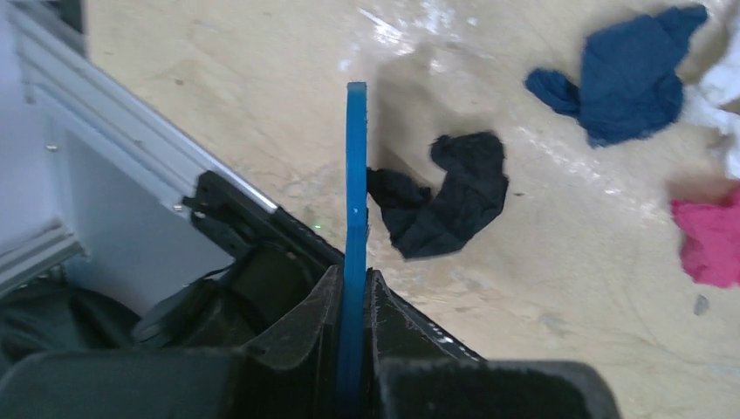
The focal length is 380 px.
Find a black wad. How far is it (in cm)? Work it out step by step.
Position in the image: (455, 196)
Edge pixels: (384, 223), (503, 168)
Apparent size = sqrt((503 - 384)**2 + (223 - 168)**2) = 131 px
Actual size ~ 7.8 cm
Distance from the camera = focal length * actual size / apparent size = 380 * 7.8 / 131 = 22.6 cm
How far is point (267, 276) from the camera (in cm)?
27.5
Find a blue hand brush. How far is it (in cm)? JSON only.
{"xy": [356, 193], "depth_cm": 14.2}
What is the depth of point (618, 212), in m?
0.193
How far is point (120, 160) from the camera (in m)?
0.339
